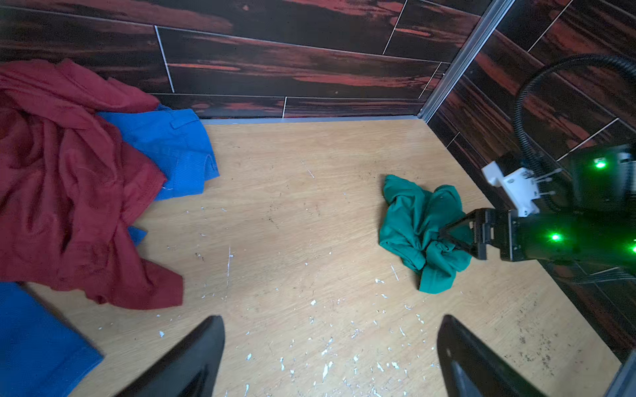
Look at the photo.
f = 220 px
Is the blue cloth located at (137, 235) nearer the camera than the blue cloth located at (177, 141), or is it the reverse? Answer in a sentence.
Of the blue cloth located at (137, 235) and the blue cloth located at (177, 141), the one in front from the camera's view is the blue cloth located at (137, 235).
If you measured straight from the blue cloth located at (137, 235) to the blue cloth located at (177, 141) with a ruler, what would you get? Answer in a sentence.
The estimated distance from the blue cloth located at (177, 141) to the blue cloth located at (137, 235) is 6.4 inches.
